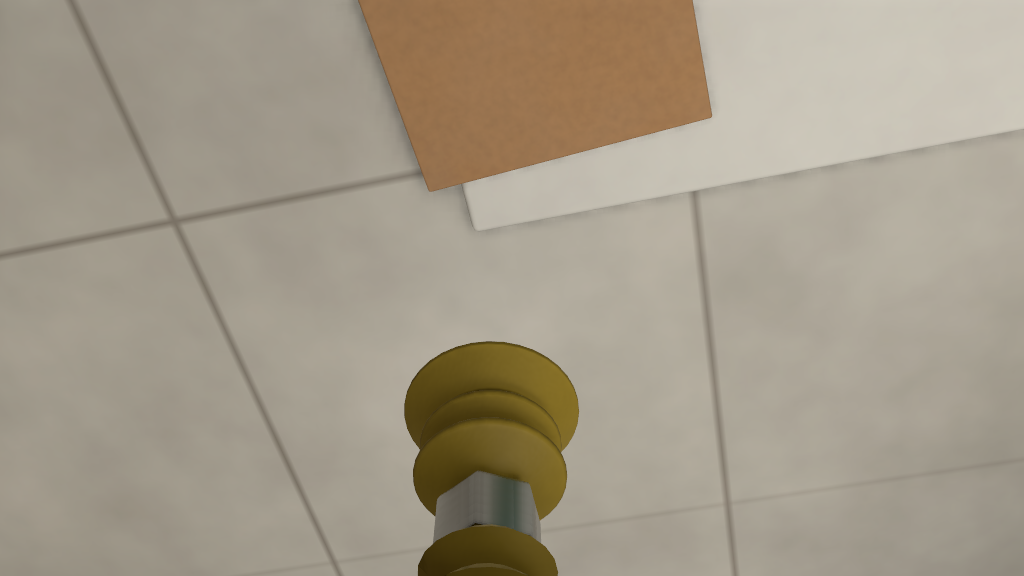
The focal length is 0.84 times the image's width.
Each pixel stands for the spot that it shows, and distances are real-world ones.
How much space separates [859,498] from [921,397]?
0.096 meters

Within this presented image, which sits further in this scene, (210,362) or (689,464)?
(689,464)

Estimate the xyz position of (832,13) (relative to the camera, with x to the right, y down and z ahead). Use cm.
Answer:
(16.1, -13.8, 43.5)

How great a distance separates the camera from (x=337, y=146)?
48.0 cm

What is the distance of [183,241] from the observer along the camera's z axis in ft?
1.678

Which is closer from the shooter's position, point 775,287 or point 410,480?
point 775,287

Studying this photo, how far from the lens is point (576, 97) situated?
1.490ft

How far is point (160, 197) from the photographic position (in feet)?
1.628

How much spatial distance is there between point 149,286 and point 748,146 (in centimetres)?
36.3

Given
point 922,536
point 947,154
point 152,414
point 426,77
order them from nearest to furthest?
point 426,77 → point 947,154 → point 152,414 → point 922,536

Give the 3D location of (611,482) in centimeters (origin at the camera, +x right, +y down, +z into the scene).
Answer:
(7.1, 13.9, 61.6)

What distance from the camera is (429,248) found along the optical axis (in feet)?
1.688

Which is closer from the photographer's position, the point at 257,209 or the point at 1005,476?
the point at 257,209

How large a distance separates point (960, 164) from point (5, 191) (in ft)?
1.781

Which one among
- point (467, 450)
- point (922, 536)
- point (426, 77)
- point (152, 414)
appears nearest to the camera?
point (467, 450)

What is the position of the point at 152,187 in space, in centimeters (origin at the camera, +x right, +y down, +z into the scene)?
(-20.5, -5.7, 49.3)

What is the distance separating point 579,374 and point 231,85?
0.275 meters

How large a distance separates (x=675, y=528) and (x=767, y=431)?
0.356ft

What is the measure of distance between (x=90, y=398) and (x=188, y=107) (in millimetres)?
227

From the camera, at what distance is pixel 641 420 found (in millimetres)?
586

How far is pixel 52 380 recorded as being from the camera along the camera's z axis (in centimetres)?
56.6

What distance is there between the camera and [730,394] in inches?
22.61

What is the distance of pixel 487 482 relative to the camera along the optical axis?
10.3 cm
